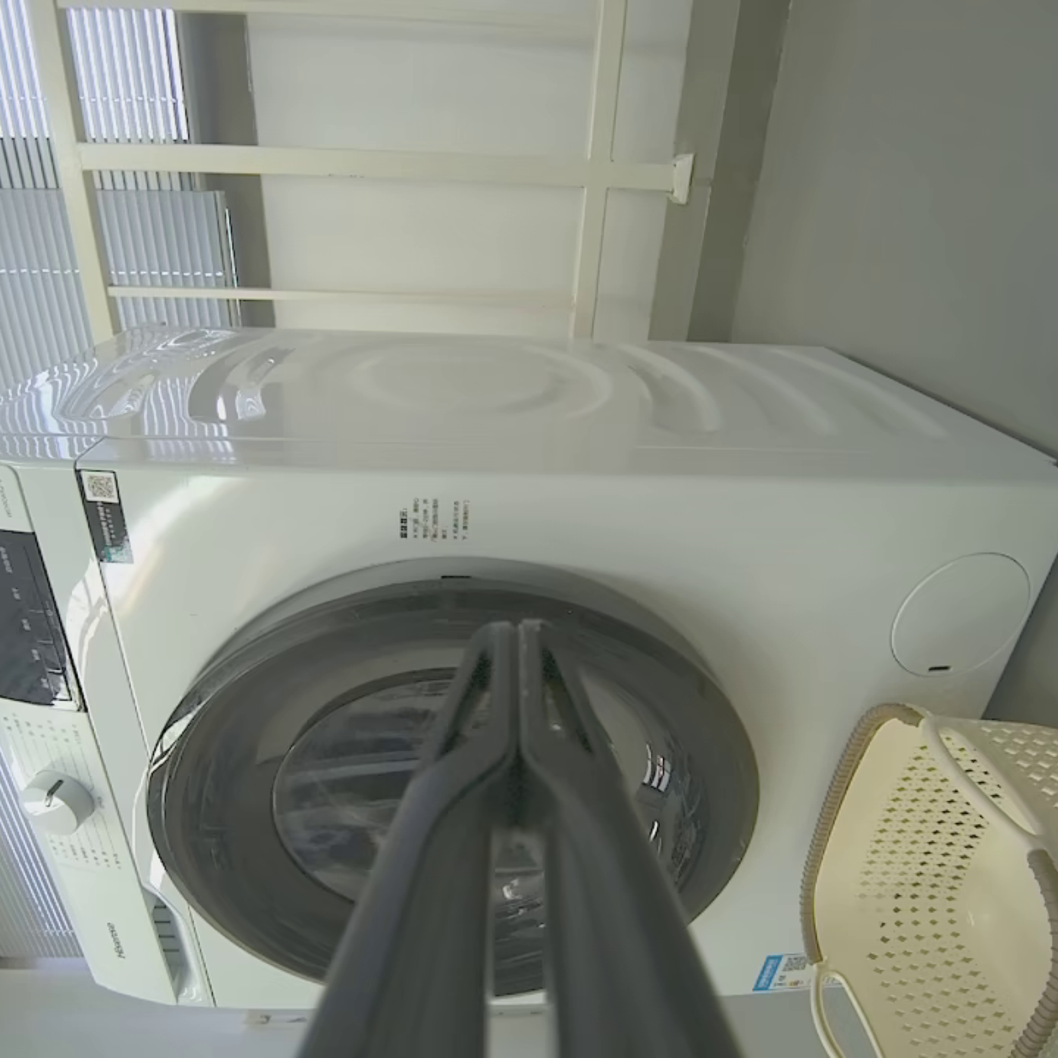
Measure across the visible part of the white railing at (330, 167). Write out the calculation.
Actual size ≈ 84.1 cm
Edges: (57, 170), (691, 164)
Size in pixels = √((691 - 57)² + (170 - 164)²) = 634 px
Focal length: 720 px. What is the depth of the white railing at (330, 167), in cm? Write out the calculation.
Depth = focal length · actual size / size in pixels = 720 · 84.1 / 634 = 95.5 cm
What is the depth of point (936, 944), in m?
0.556
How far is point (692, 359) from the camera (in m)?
0.636
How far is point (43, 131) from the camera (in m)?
0.988
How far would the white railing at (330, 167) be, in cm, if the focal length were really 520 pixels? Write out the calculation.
Depth = focal length · actual size / size in pixels = 520 · 84.1 / 634 = 69.0 cm
